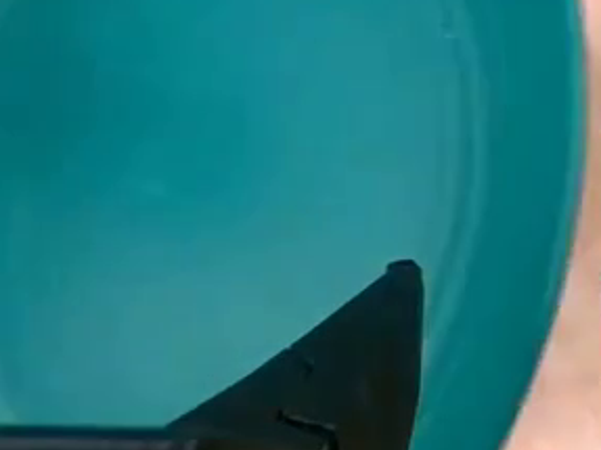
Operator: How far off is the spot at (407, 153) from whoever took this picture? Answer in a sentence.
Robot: The spot at (407, 153) is at a depth of 17.0 centimetres.
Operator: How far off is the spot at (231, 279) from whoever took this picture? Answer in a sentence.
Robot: The spot at (231, 279) is at a depth of 20.5 centimetres.
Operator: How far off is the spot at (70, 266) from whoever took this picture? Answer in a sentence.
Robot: The spot at (70, 266) is at a depth of 23.5 centimetres.
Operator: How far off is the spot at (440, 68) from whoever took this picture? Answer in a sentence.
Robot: The spot at (440, 68) is at a depth of 16.1 centimetres.
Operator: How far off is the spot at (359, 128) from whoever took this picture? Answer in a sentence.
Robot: The spot at (359, 128) is at a depth of 18.2 centimetres.
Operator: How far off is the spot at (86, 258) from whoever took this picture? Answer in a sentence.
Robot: The spot at (86, 258) is at a depth of 23.3 centimetres.
